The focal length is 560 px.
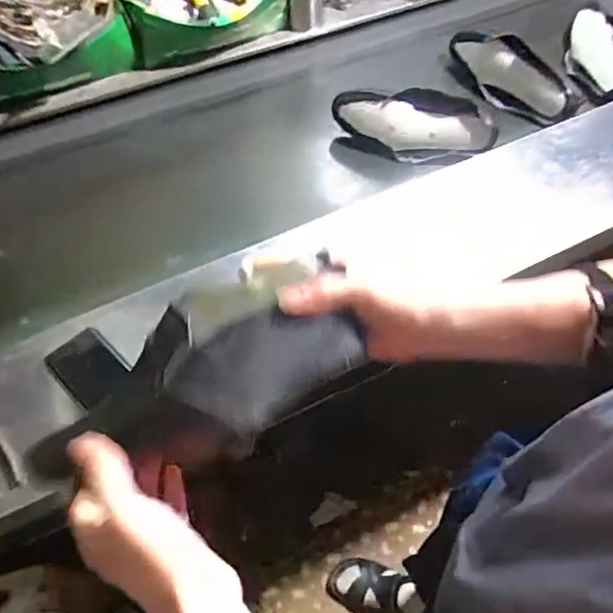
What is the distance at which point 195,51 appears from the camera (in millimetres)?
1102

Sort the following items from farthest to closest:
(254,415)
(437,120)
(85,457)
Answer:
(437,120) > (254,415) > (85,457)

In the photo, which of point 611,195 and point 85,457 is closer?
point 85,457

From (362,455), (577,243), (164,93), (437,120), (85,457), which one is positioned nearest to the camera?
(85,457)

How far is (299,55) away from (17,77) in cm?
52.9

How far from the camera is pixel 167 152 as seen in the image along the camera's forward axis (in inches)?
39.96

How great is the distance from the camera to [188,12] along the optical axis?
1.06 m

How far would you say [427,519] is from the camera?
1405 mm

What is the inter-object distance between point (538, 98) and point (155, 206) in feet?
2.29

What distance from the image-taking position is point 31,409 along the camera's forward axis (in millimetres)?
716

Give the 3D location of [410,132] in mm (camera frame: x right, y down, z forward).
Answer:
(177, -298, 958)

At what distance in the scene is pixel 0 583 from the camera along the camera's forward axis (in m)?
1.10

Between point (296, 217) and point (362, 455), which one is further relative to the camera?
point (362, 455)

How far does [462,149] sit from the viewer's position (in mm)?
955

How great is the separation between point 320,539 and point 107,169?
1008mm

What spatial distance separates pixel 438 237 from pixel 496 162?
174 millimetres

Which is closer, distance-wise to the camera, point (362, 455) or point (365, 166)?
point (365, 166)

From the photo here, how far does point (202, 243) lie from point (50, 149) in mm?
305

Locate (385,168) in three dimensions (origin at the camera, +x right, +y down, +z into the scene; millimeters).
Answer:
(140, -244, 993)

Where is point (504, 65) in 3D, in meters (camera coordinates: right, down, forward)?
(0.347, -0.424, 0.984)

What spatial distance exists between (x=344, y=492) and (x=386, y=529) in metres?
0.14

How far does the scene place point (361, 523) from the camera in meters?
1.44

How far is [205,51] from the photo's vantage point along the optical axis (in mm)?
1105
